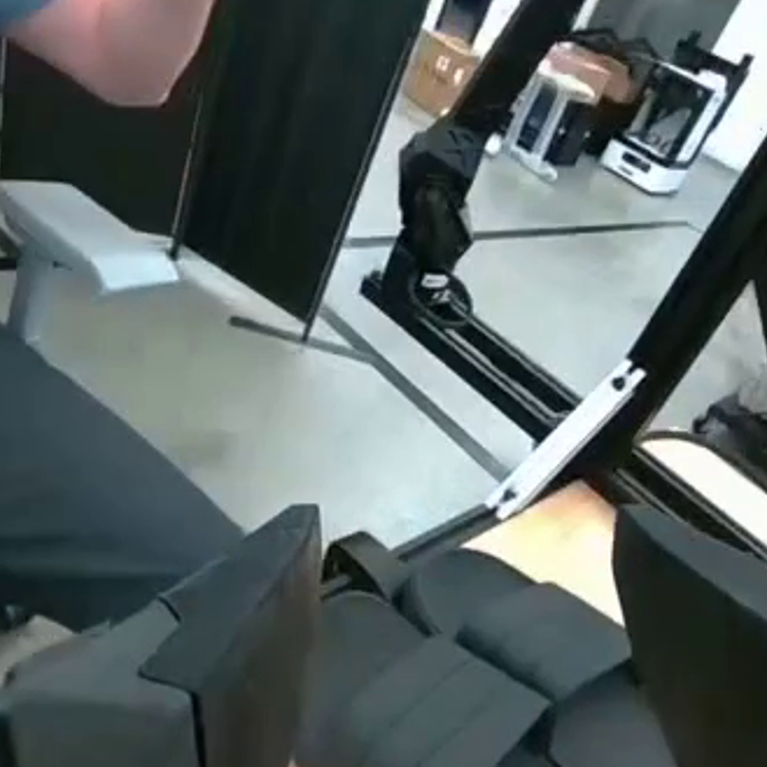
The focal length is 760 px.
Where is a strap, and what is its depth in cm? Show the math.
Position in the image: (542, 635)
Opposite edges: (492, 604), (603, 674)
Size in the image = sqrt((603 - 492)^2 + (674 - 604)^2) = 131 px
Actual size ≈ 6.5 cm
Depth = focal length * actual size / size in the image = 760 * 6.5 / 131 = 37.7 cm
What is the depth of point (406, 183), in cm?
65.5
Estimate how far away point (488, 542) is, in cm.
52.0
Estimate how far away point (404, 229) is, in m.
0.687
